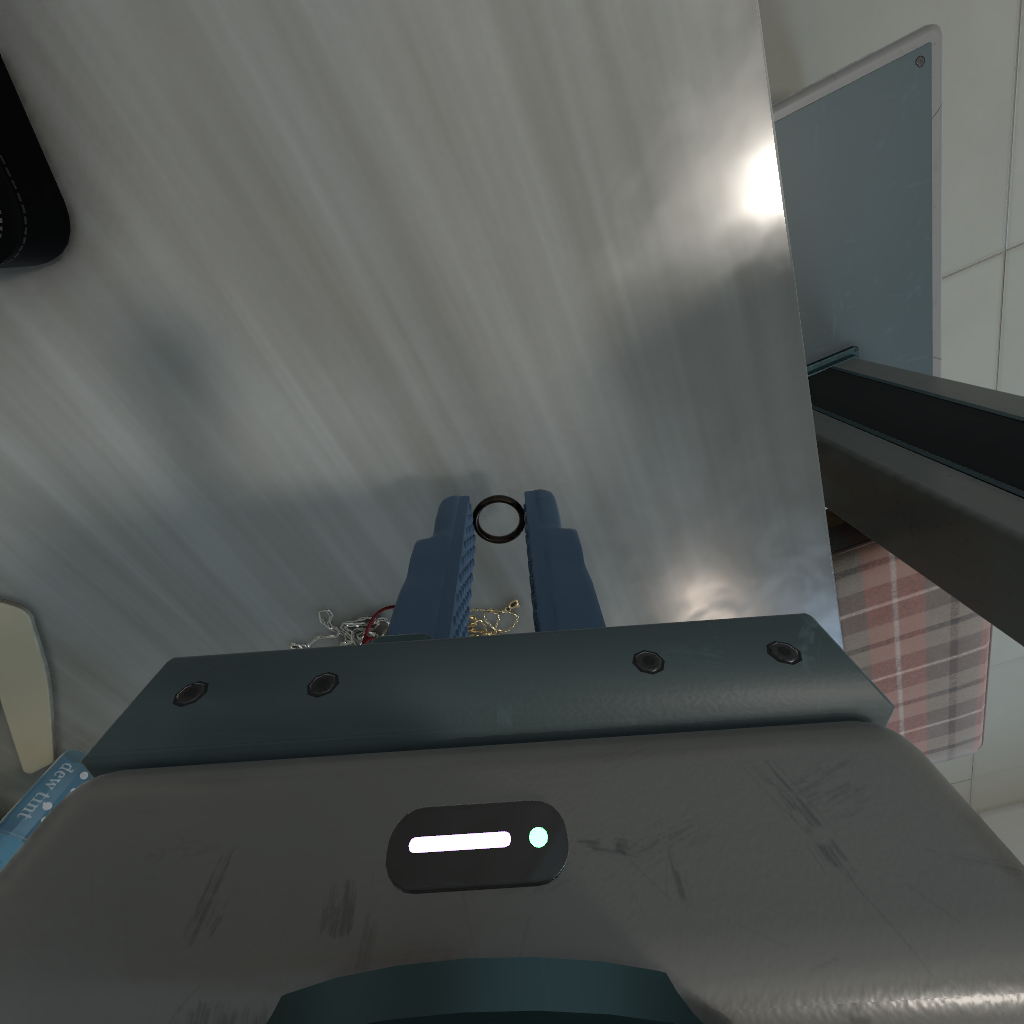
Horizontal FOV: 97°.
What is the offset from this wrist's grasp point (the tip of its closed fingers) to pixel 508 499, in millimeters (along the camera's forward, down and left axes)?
(-7, -6, -3)

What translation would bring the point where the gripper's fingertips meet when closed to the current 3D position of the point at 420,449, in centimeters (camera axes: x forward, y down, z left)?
(2.9, -2.9, 3.5)

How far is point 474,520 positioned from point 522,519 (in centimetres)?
1.7

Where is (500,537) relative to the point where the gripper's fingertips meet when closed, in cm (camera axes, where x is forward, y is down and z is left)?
(0.1, 0.8, 0.0)

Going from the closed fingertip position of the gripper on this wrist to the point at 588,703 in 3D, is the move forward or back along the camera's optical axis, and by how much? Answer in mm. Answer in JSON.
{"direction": "back", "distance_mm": 101}

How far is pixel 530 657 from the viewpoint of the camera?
72 millimetres

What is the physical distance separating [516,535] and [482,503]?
0.018 m

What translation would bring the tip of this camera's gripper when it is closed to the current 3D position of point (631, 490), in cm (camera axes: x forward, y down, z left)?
(4.0, -1.2, -5.9)

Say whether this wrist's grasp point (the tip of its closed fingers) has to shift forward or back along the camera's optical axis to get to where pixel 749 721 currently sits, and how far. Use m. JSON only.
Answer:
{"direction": "back", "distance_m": 0.104}

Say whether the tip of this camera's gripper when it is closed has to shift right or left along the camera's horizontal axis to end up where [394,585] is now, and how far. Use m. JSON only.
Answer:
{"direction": "left", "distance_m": 0.054}

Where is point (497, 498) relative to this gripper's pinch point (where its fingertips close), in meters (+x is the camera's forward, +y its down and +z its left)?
(-0.008, -0.007, 0.000)

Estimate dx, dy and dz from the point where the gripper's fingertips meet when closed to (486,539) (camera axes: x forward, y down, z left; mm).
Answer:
(-1, 8, 5)

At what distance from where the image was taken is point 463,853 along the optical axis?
0.046m

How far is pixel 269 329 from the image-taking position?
6.65 inches

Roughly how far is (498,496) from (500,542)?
1.8 centimetres

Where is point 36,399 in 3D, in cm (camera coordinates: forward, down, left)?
(17.9, -4.5, 18.9)

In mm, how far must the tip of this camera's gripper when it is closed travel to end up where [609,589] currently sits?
94

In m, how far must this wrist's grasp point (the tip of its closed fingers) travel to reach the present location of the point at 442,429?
0.050

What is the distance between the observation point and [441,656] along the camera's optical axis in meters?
0.073

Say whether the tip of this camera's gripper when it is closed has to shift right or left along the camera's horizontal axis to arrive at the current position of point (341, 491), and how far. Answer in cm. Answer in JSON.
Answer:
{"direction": "left", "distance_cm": 7.2}
